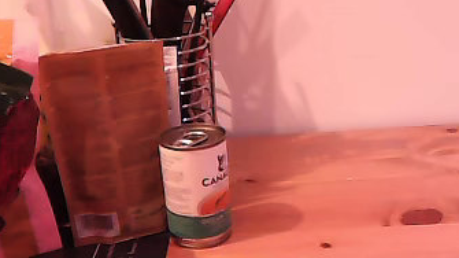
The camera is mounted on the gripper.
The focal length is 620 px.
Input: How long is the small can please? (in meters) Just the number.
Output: 0.106
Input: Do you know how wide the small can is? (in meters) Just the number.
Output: 0.051
